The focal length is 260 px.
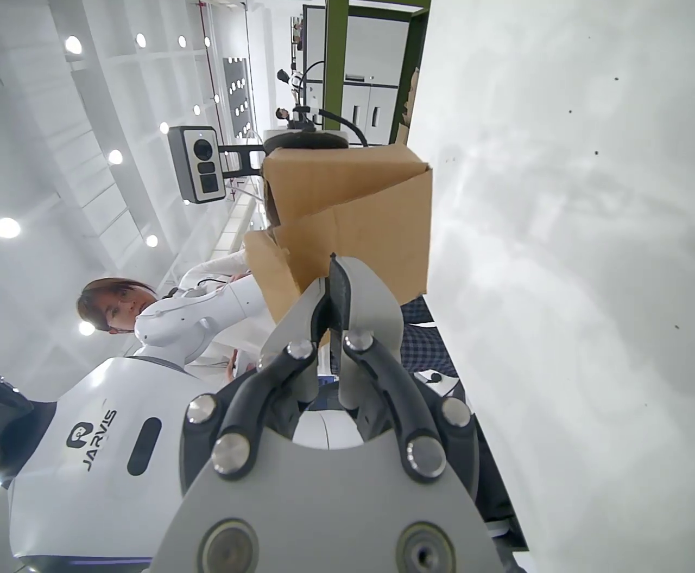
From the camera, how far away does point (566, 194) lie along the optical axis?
0.672ft

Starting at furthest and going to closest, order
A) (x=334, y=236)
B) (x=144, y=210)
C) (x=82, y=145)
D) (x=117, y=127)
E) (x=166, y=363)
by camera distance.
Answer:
(x=144, y=210) > (x=117, y=127) > (x=82, y=145) > (x=166, y=363) > (x=334, y=236)

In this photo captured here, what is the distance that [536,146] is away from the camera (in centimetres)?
23.3

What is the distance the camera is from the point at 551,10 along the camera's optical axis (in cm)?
19.6

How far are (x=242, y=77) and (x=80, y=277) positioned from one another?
16.902ft

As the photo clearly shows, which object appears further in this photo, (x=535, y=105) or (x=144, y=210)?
(x=144, y=210)

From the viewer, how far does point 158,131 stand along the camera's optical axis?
14.340 feet

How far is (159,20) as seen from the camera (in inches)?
161.12

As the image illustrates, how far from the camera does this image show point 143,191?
4.167 meters

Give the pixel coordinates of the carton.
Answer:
(347, 168)

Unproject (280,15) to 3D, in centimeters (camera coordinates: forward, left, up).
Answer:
(463.9, 112.5, 484.6)

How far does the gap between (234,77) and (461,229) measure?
719.0cm

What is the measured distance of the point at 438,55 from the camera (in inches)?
15.59

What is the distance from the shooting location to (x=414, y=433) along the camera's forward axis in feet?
0.199

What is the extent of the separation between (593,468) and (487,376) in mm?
147

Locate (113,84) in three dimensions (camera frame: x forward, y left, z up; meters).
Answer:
(3.480, 3.301, 2.714)

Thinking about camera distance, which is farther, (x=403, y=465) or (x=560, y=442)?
(x=560, y=442)

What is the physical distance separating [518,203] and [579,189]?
0.221 ft
